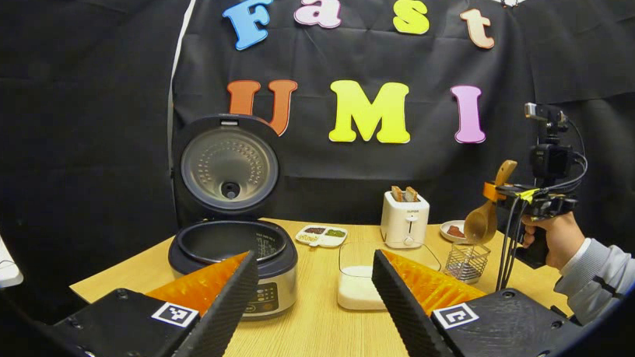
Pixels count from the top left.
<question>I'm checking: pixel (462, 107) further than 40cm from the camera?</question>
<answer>Yes</answer>
